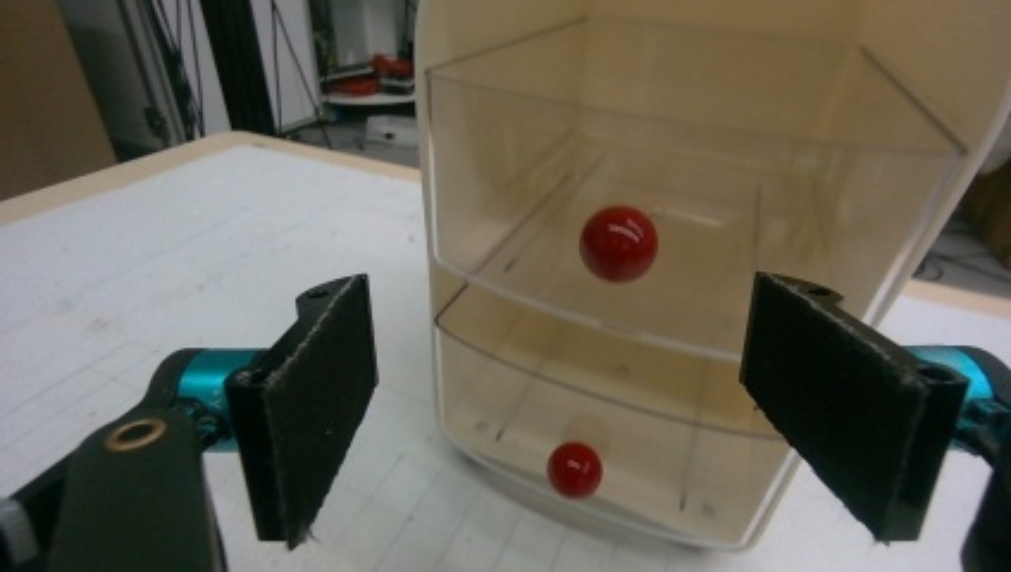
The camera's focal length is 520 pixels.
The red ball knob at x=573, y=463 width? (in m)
0.017 m
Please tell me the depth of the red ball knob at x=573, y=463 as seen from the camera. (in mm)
158 mm
